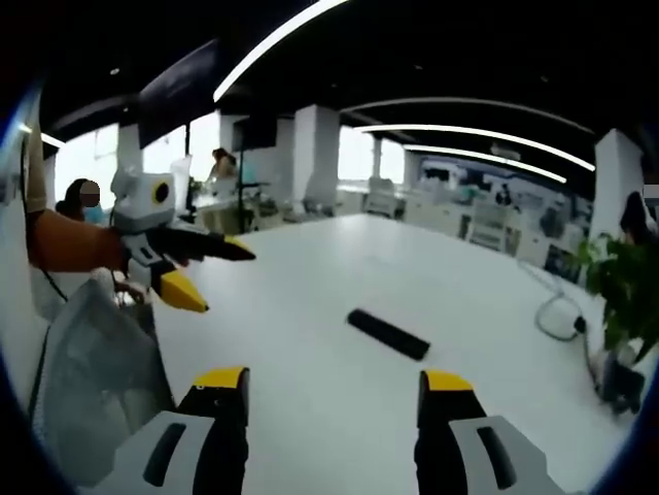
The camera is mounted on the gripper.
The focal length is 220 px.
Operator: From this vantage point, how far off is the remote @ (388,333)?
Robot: 13.0 inches
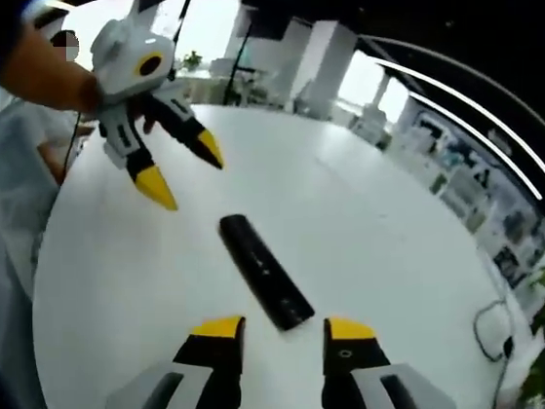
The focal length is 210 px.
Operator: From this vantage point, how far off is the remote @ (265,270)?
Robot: 7.9 inches
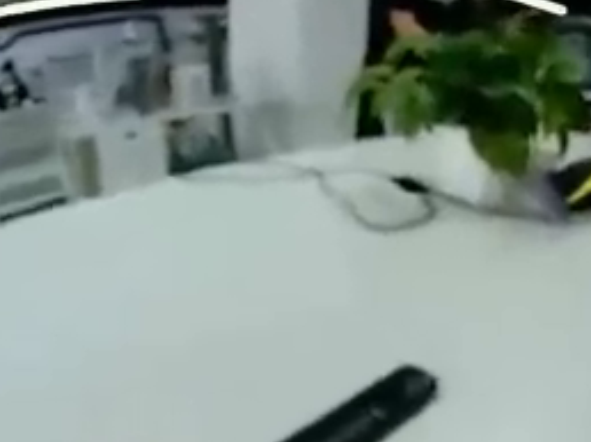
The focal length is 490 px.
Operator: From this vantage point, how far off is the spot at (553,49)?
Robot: 24.7 inches
